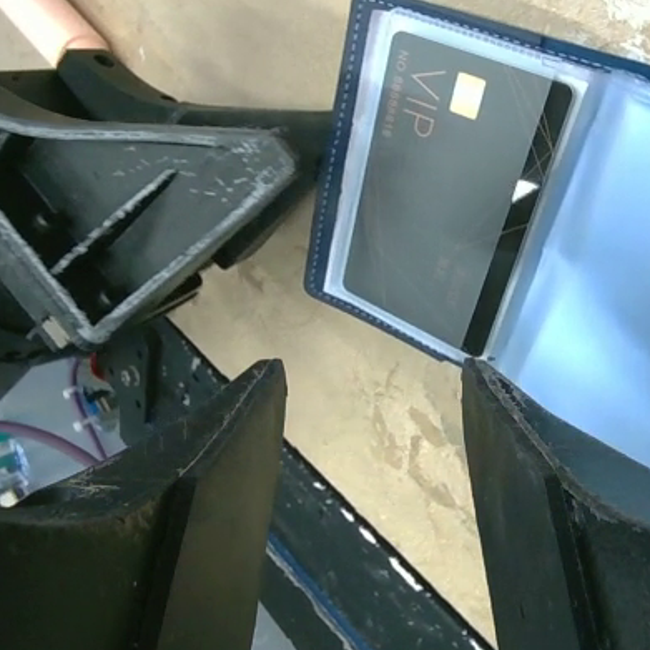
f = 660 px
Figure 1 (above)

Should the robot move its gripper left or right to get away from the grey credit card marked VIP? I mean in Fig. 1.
left

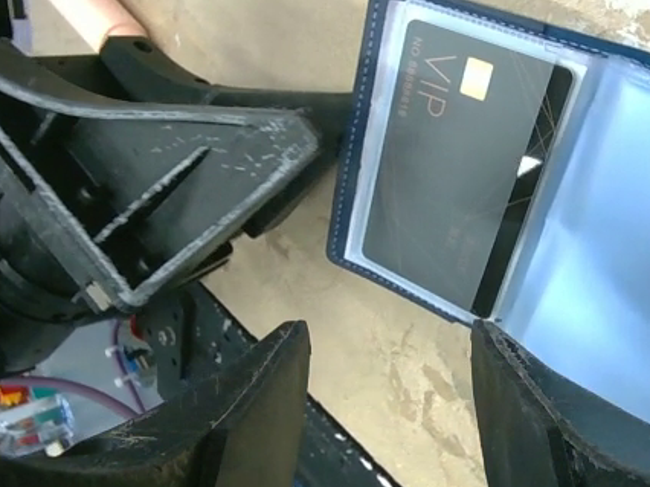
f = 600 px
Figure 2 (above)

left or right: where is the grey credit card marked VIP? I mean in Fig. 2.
right

